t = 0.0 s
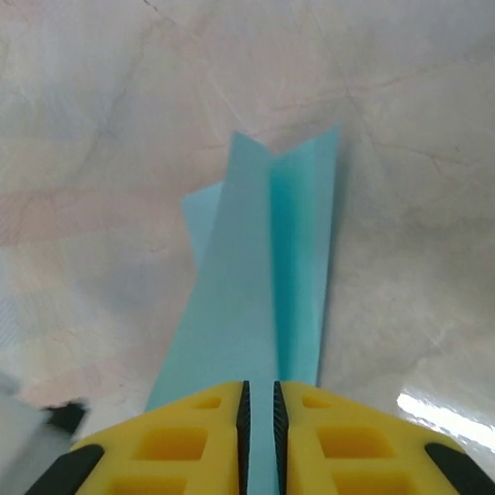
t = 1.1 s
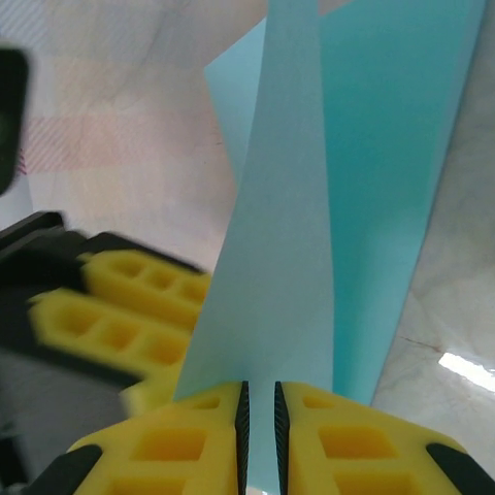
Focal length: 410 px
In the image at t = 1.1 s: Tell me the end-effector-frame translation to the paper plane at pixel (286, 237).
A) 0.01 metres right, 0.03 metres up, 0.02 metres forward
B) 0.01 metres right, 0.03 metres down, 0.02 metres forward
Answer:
A) 0.01 metres right, 0.03 metres up, 0.02 metres forward
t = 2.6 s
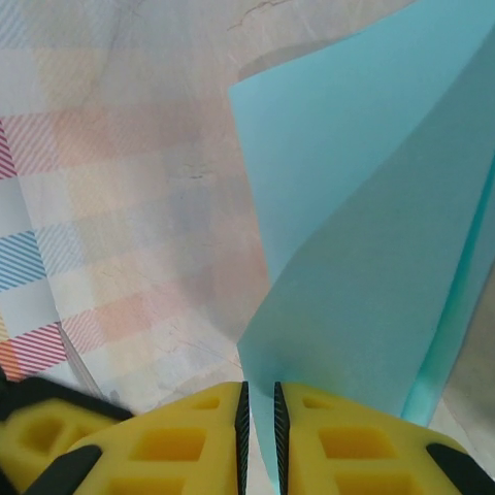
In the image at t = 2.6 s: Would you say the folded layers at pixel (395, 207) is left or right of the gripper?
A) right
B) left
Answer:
A) right
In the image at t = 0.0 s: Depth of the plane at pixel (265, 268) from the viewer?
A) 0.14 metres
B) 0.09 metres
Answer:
A) 0.14 metres
